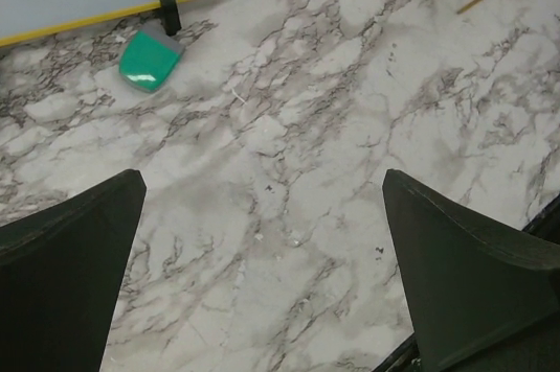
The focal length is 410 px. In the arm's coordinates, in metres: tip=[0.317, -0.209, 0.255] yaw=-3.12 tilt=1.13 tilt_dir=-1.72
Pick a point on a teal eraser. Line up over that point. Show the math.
Teal eraser: pixel (151, 55)
Going straight down, the gripper lands at: (181, 205)
Offset right in the picture ≈ -0.036 m
Offset up in the picture ≈ 0.128 m
Picture right, in the arm's axes = (cos(yaw), sin(yaw)) = (cos(-3.12), sin(-3.12)) = (-1.000, -0.022)
Picture up, in the arm's axes = (-sin(yaw), cos(yaw)) = (0.022, -1.000)
Move = offset right * picture right + offset up * picture up = -0.036 * (-1.000, -0.022) + 0.128 * (0.022, -1.000) = (0.039, -0.127) m
New position = tip + move = (0.317, -0.209) + (0.039, -0.127) = (0.356, -0.336) m
Distance to move = sqrt(0.039^2 + (-0.127)^2) = 0.133 m
Already lined up (within 0.02 m)? 0.133 >= 0.02, so no
